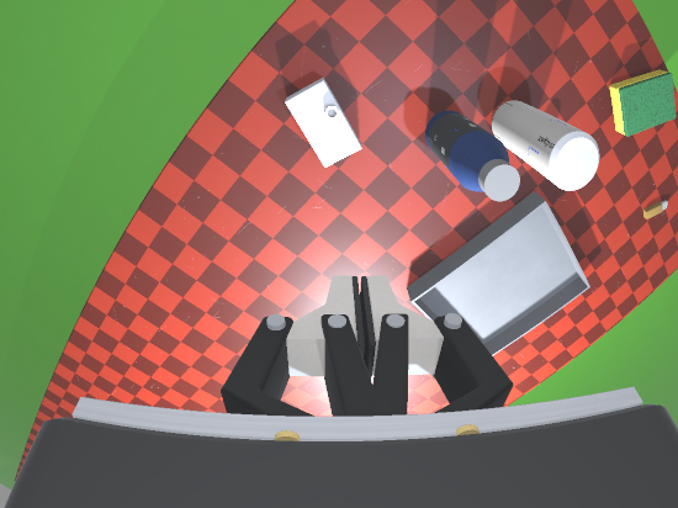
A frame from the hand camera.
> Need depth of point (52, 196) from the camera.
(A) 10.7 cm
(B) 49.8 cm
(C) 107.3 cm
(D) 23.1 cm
C
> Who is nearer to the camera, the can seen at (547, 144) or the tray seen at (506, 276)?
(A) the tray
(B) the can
B
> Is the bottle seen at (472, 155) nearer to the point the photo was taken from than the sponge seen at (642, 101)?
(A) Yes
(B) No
A
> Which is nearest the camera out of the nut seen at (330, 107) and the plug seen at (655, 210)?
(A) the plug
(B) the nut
B
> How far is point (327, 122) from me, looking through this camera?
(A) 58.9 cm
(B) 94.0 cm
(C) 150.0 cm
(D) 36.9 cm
D
